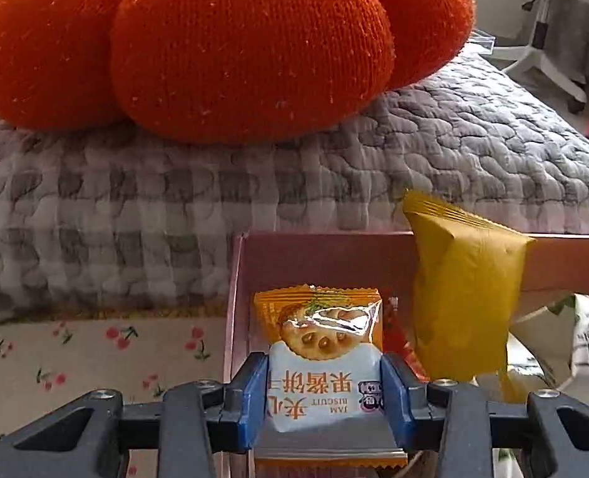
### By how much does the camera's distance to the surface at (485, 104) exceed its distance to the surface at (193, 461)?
24.9 cm.

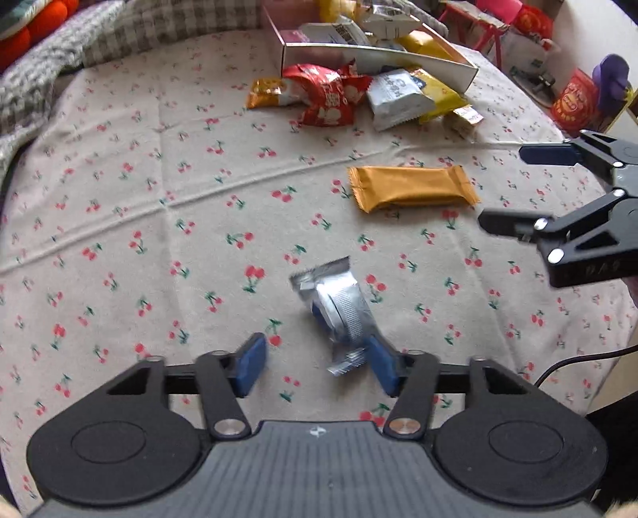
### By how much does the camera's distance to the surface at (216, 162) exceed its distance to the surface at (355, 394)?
5.8 cm.

